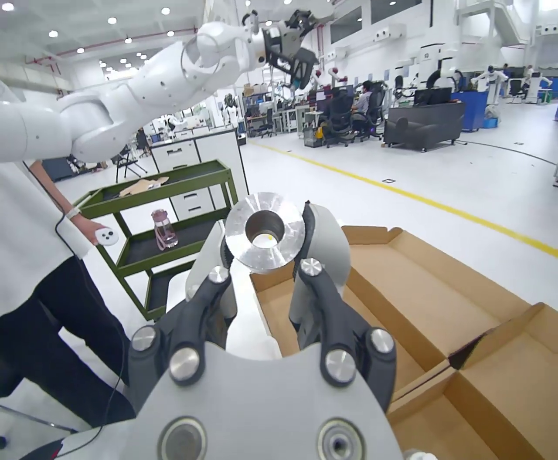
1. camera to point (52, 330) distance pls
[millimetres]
Roughly 591 millimetres
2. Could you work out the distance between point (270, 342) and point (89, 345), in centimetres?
Roughly 81.9 centimetres
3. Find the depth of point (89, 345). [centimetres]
Roughly 72.7 centimetres
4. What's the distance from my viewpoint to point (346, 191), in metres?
Roughly 2.243 metres
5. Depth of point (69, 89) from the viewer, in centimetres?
Roughly 519.4 centimetres
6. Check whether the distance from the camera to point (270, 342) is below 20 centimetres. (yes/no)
No
